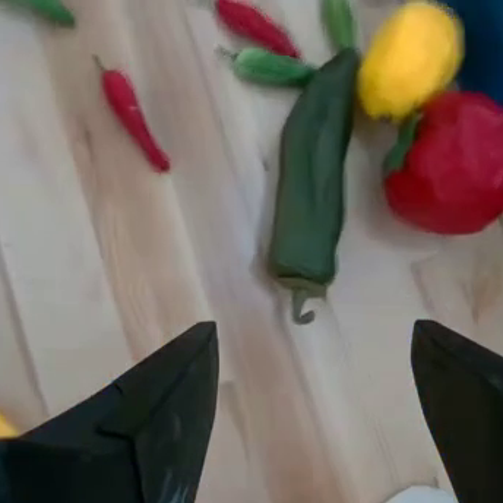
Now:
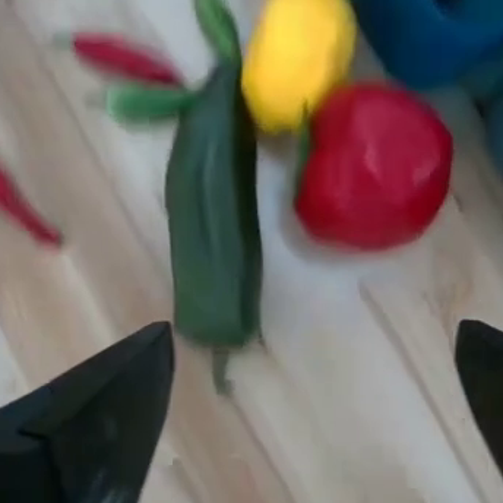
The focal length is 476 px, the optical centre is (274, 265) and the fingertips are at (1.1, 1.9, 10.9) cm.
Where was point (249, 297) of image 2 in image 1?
[334, 249]
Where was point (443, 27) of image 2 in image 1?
out of view
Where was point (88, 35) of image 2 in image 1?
[231, 0]
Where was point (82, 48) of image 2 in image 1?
[221, 9]
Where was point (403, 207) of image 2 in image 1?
[478, 201]
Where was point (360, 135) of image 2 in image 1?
[460, 134]
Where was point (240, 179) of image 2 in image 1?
[341, 151]
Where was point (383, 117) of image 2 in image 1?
[484, 123]
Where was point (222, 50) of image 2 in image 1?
[341, 41]
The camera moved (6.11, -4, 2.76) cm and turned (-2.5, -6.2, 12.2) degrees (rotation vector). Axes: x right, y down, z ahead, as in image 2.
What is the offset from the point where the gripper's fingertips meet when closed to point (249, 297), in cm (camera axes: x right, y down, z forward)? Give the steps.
Same point in image 1: (334, 249)
Lens distortion: small
Corrected for the turn = (334, 249) rotated by (2.5, 6.2, -12.2) degrees = (380, 210)
Shift in x = 380 - 249 = 131 px
Pixels from centre = 380 - 274 = 106 px
Depth = (focal length × move right - pixels from centre × move ahead) / shift = (476 × 6.11 - 106 × 2.76) / 131 = (2908.36 - 292.56) / 131 = 2615.8 / 131 = 20.0 cm
Right of the camera = (x - centre x) × depth / focal length = (249 - 274) × 20.0 / 476 = -1.1 cm
Down from the camera = (y - centre y) × depth / focal length = (297 - 265) × 20.0 / 476 = 1.3 cm
From the fingertips = (right, down, depth) - fingertips = (-1.1, 1.3, 20.0) - (1.1, 1.9, 10.9) = (-2.2, -0.6, 9.1) cm
Between the fingers? no
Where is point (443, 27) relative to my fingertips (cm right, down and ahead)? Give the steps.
Same point in image 1: out of view, so can't triangulate
Depth ≈ 17.3 cm
Right of the camera ≈ 6.2 cm
Down from the camera ≈ -8.8 cm
From the fingertips = (right, down, depth) - fingertips = (6.2, -8.8, 17.3) - (1.1, 1.9, 10.9) = (5.1, -10.7, 6.4) cm
Between the fingers? no
